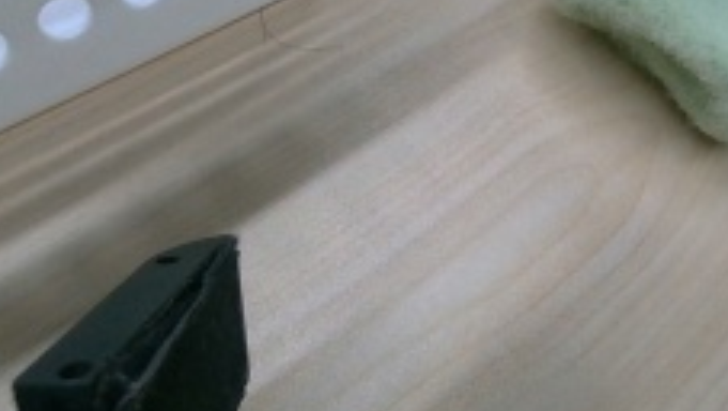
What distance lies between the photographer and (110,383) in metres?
0.066

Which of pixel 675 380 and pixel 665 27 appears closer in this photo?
pixel 675 380

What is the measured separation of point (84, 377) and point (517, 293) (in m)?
0.085

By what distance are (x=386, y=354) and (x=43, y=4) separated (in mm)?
83

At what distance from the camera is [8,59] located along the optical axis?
0.423 feet

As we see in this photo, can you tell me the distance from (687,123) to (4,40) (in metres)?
0.139

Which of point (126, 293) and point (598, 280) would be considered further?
point (598, 280)

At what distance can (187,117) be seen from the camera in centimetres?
14.8

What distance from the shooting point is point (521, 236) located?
0.450 feet

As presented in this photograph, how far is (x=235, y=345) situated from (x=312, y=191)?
0.166 ft

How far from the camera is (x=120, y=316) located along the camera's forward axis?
0.075 metres

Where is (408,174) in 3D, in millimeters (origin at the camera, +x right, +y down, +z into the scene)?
(10, -6, 143)

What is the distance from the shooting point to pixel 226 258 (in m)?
0.091

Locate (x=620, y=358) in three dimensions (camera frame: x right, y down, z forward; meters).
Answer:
(0.048, 0.029, 0.125)

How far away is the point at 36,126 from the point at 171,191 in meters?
0.030

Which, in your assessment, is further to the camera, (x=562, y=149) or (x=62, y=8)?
(x=562, y=149)

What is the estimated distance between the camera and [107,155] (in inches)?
5.59

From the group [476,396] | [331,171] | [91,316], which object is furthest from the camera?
[331,171]

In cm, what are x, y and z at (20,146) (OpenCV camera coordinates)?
(-6.5, -1.1, 14.2)

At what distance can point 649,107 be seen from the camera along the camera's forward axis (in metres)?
0.157

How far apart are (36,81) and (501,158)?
91 millimetres

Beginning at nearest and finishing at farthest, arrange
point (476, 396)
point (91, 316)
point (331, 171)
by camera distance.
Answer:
point (91, 316)
point (476, 396)
point (331, 171)

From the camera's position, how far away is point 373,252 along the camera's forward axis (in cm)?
13.4
